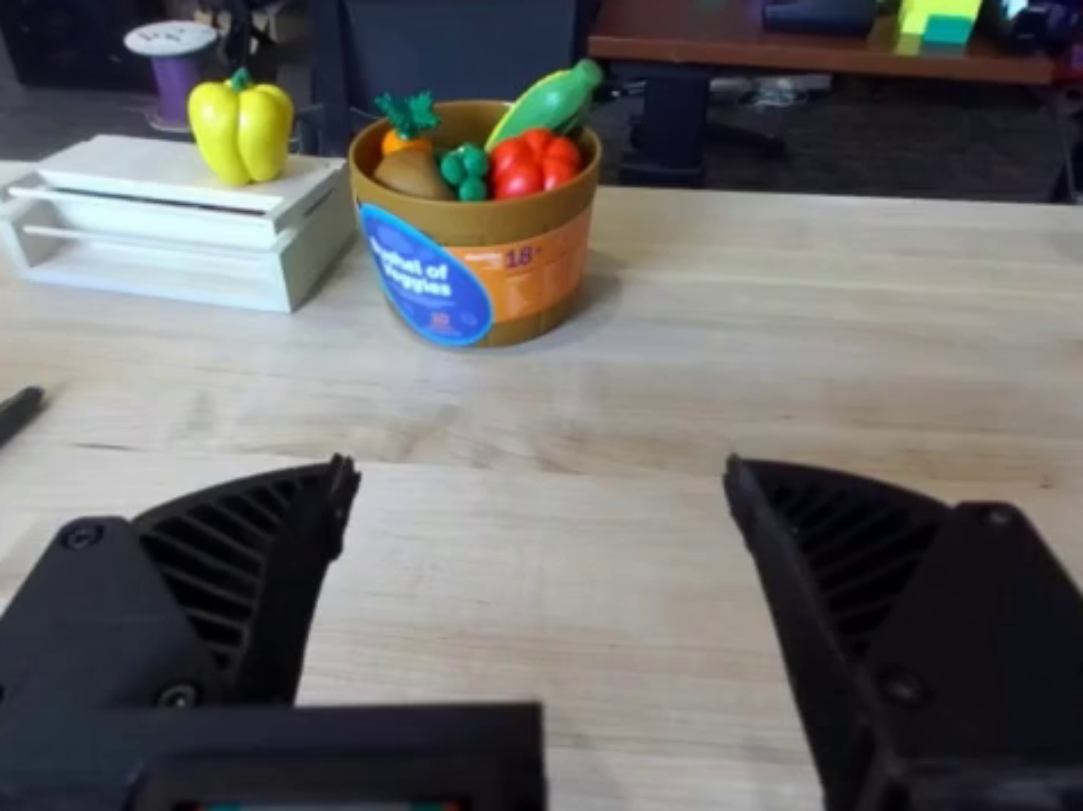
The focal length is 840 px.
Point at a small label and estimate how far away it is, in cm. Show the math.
Position in the image: (435, 291)
Edge pixels: (359, 216), (480, 337)
Size in the image = √((480 - 359)² + (337 - 216)²) = 171 px
Real size ≈ 9.1 cm
Distance = focal length × real size / size in the image = 840 × 9.1 / 171 = 44.7 cm
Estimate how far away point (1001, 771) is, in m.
0.10
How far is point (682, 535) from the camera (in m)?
0.37
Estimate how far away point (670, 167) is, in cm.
176.4
